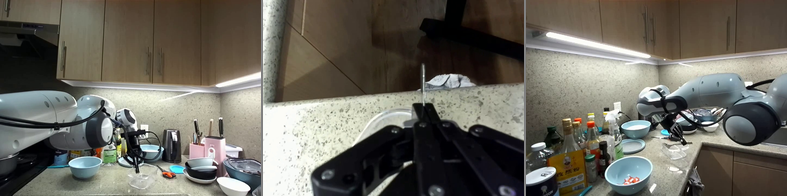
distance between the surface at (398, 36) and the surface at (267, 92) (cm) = 105.3
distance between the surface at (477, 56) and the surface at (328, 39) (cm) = 87.9
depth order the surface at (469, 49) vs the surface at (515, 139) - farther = surface at (469, 49)
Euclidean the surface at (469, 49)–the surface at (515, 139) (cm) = 116.2
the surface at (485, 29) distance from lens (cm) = 118.9
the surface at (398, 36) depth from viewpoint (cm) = 126.1
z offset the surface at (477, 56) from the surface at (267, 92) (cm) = 84.8
